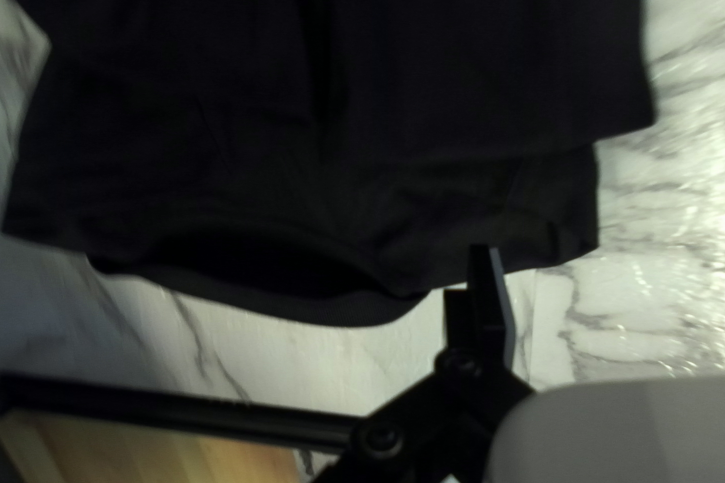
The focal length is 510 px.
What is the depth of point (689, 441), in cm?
6.7
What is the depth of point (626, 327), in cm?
25.6
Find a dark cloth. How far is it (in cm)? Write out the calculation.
Position in the image: (281, 149)
Edge pixels: (16, 163), (594, 163)
Size in the image = 594 − 16 = 578 px
True size ≈ 24.3 cm
Distance from the camera = focal length × true size / size in the image = 510 × 24.3 / 578 = 21.4 cm
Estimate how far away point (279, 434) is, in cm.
33.3
